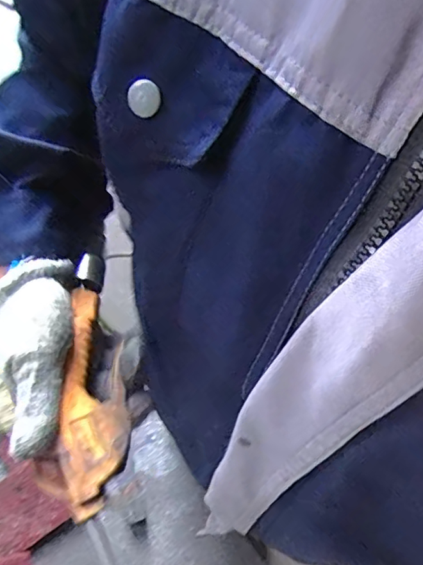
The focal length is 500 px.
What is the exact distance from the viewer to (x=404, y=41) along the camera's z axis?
0.462 ft

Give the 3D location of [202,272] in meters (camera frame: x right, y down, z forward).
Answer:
(-0.004, -0.004, 0.213)

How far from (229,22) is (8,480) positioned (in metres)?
0.77

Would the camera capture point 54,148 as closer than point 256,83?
No

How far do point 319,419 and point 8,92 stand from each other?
303mm

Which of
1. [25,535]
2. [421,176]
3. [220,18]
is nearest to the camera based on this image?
[421,176]

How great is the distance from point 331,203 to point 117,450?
201mm

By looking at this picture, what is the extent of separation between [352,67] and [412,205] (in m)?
0.04

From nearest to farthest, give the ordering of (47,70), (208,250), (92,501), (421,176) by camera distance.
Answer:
(421,176)
(208,250)
(92,501)
(47,70)

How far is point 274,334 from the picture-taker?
0.630 ft

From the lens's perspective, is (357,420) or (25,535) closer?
(357,420)

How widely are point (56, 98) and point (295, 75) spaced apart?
22.8 centimetres

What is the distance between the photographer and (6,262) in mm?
312

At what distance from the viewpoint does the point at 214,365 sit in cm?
23.4

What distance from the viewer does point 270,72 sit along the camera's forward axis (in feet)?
0.55

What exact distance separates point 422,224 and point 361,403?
0.187 feet

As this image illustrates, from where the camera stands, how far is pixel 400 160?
0.15 metres

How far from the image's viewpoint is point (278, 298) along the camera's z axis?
0.618 ft

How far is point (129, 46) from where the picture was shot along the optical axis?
19.5 centimetres

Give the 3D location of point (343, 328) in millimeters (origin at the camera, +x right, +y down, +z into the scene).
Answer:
(41, 14, 157)

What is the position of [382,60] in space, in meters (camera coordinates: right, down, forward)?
(0.048, -0.063, 0.145)

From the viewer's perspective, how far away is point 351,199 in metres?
0.17

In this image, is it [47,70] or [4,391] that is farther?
[4,391]
